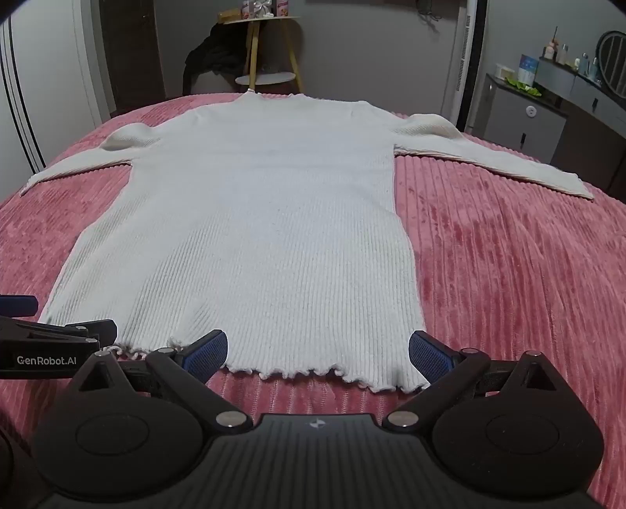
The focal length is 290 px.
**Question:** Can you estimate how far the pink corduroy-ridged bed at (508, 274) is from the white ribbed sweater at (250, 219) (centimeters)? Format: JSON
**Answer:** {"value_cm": 30.2}

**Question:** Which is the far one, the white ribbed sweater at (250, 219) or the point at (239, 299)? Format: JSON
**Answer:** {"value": "white ribbed sweater at (250, 219)"}

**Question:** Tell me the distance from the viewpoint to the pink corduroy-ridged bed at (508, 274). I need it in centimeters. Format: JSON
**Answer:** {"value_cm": 28.2}

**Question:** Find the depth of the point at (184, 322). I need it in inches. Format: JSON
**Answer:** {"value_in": 9.1}

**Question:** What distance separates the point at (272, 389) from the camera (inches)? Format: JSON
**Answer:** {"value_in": 8.1}

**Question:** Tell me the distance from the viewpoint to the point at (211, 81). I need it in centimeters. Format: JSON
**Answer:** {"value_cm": 151.3}

